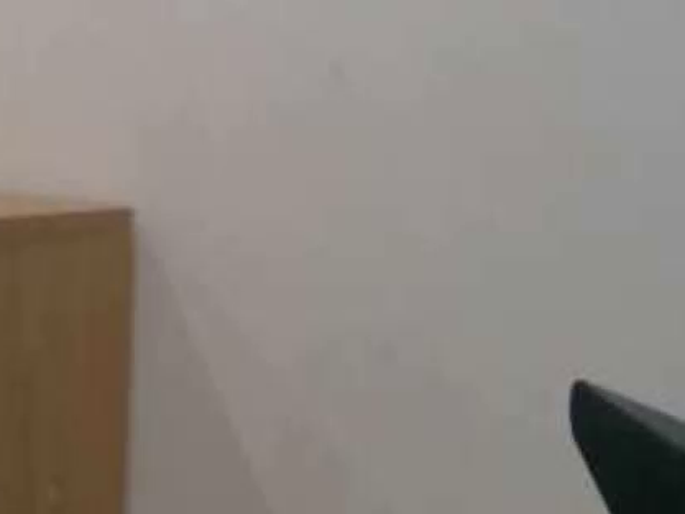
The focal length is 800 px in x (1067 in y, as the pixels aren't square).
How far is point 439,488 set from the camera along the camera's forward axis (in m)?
0.695

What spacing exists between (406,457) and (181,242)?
0.240 metres

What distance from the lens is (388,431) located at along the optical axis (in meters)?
0.696

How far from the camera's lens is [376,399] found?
69.6 centimetres

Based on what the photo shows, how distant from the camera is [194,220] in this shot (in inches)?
27.64

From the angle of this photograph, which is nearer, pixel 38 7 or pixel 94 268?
pixel 94 268

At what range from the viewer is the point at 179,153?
700mm

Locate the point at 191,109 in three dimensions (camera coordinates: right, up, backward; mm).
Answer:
(-133, 97, -698)

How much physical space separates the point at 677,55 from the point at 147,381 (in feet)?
1.538

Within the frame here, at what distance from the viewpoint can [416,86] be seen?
26.87 inches

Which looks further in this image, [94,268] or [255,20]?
[255,20]

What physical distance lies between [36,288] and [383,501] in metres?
0.337

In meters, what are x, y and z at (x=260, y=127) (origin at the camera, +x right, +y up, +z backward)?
(-0.072, 0.083, -0.694)

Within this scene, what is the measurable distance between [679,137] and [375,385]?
26.9 centimetres

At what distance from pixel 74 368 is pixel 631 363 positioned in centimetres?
43.6

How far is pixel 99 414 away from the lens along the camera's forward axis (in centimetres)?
63.9

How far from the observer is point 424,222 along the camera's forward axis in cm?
68.7

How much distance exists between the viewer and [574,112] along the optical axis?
0.674 meters

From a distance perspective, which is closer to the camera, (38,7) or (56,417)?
(56,417)

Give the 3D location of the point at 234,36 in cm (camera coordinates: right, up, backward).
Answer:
(-9.4, 14.1, -69.2)

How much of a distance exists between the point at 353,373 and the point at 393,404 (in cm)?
3.8
